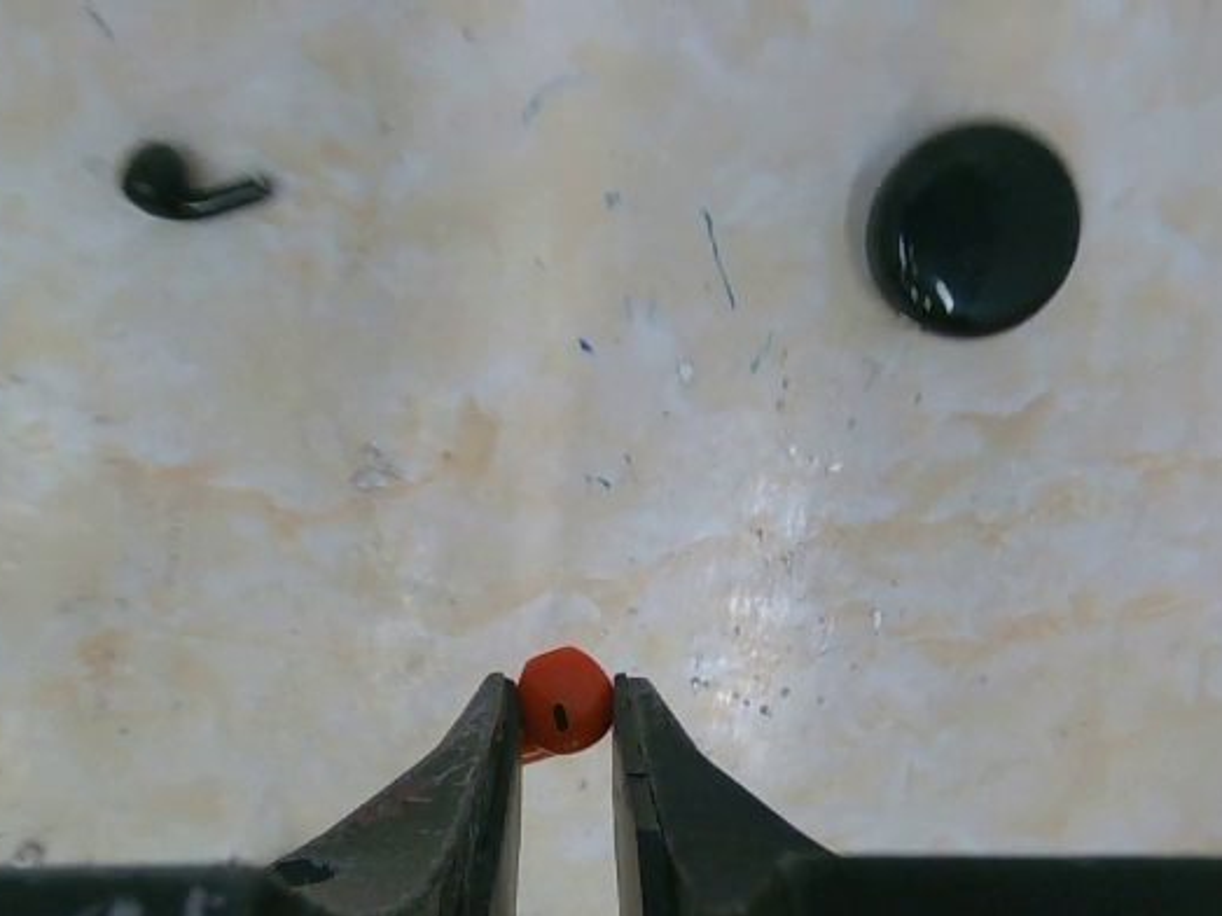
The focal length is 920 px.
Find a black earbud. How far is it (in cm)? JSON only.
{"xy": [157, 174], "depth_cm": 20.8}
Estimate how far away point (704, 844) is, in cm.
8.0
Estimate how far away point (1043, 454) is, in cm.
24.0
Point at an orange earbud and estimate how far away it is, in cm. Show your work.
Position in the image: (566, 690)
Endpoints: (564, 648), (568, 753)
Span in the image = √((568 - 564)² + (753 - 648)²) = 105 px
Actual span ≈ 1.6 cm
Depth = focal length · actual span / span in the image = 920 · 1.6 / 105 = 14.0 cm
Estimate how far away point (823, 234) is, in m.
0.225
